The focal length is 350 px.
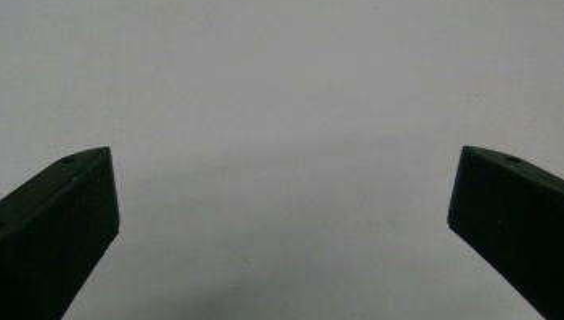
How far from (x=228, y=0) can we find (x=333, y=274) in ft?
0.529

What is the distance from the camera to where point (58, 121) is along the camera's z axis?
5.96 inches

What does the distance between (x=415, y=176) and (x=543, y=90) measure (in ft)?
0.314

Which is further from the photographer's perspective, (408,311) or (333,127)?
(333,127)

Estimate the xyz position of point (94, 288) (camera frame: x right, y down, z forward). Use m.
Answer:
(-0.067, 0.046, 0.120)

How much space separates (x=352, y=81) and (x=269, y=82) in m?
0.043

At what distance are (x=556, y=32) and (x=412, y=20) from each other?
0.281ft

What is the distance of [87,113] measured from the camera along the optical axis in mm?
155

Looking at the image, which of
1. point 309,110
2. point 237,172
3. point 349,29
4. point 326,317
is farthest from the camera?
point 349,29

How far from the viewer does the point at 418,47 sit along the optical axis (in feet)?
0.646

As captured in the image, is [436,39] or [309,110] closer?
[309,110]

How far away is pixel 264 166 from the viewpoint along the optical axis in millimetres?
151

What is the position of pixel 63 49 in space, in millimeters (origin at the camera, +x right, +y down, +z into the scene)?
(-113, -58, 173)

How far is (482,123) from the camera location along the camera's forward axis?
0.174m

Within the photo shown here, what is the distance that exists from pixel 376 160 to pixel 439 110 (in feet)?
0.152

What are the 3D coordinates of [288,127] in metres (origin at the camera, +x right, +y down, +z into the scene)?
(0.003, -0.015, 0.162)

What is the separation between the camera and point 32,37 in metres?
0.174

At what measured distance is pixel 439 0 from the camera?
22.0 cm

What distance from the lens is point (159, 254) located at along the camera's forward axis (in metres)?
0.128

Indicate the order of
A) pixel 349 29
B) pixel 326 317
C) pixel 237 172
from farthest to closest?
pixel 349 29, pixel 237 172, pixel 326 317

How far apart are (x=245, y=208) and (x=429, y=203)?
0.254 ft

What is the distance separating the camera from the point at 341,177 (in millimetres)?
152

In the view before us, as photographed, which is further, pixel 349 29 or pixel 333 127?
pixel 349 29
